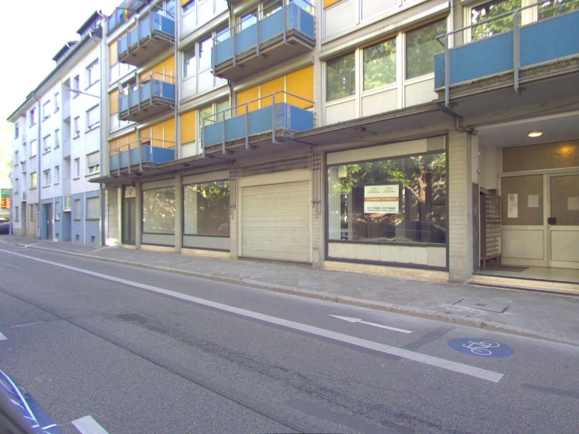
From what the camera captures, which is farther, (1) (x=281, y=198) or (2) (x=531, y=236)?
(1) (x=281, y=198)

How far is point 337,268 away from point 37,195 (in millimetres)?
33290

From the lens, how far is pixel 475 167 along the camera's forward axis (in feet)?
25.8

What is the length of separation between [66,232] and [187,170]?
18.4 meters

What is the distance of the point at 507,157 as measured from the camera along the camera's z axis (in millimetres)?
9215

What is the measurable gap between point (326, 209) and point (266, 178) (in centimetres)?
278

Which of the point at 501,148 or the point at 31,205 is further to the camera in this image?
the point at 31,205

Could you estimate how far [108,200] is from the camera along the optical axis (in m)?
21.6

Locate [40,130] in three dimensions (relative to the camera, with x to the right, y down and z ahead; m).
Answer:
(-21.65, -7.39, 32.53)

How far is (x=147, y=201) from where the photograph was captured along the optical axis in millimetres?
19010

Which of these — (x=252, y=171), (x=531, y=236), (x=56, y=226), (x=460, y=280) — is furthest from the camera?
(x=56, y=226)

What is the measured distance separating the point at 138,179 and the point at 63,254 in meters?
5.66

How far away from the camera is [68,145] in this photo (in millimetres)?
27167

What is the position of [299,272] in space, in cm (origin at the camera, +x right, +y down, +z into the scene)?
(28, 149, 994)

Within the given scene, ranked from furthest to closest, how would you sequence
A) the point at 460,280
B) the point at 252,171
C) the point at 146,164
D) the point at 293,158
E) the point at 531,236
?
the point at 146,164
the point at 252,171
the point at 293,158
the point at 531,236
the point at 460,280

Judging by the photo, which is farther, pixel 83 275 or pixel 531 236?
pixel 83 275

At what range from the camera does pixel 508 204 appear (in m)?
9.22

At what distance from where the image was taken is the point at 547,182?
858cm

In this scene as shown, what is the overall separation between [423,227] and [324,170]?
308 inches

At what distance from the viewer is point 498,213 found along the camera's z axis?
9.30 metres

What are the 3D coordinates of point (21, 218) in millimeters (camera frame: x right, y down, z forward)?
(-27148, 167, 37955)

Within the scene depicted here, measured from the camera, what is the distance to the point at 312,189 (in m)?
10.7

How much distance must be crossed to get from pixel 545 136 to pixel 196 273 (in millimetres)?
9861
